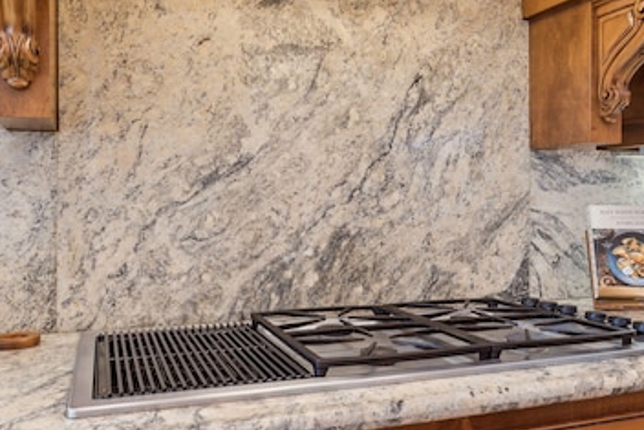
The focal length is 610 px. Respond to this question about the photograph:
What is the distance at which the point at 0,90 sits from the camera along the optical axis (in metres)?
1.16

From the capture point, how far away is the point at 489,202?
5.83 ft

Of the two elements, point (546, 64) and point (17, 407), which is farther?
point (546, 64)

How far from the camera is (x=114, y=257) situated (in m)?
1.41

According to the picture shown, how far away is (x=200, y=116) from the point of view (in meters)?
1.48

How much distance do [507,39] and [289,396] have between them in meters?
1.33

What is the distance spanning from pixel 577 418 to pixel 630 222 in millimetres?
928

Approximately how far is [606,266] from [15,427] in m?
1.51

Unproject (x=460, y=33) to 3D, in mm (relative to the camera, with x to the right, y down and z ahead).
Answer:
(394, -517, 1739)

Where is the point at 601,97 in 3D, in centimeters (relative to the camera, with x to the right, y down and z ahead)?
(74, -31, 161)

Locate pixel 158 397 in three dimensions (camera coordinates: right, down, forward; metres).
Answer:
(-0.23, 0.26, 0.86)

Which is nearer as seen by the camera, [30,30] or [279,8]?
[30,30]

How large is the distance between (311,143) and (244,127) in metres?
0.18

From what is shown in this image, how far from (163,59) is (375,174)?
2.02 feet

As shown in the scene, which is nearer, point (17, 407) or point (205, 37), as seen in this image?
point (17, 407)

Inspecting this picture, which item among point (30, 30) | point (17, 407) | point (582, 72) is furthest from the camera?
point (582, 72)

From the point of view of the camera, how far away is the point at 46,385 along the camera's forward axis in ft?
3.25

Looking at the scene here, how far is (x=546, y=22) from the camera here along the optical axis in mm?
1774

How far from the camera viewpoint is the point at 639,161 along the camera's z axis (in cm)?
199

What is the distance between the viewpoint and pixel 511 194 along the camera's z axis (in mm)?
1805

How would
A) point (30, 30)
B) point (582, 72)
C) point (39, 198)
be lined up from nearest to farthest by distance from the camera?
point (30, 30)
point (39, 198)
point (582, 72)

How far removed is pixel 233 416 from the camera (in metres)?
0.84

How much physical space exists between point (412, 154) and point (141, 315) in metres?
0.82
